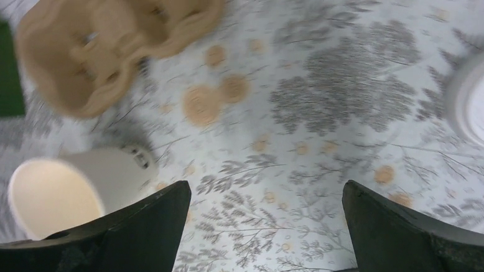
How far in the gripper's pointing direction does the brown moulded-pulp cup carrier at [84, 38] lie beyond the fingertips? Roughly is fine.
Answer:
8 in.
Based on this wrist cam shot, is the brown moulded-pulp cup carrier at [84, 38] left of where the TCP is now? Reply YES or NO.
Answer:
YES.
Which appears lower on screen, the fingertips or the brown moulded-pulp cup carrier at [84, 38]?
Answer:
The fingertips.
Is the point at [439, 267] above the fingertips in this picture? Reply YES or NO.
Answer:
NO.
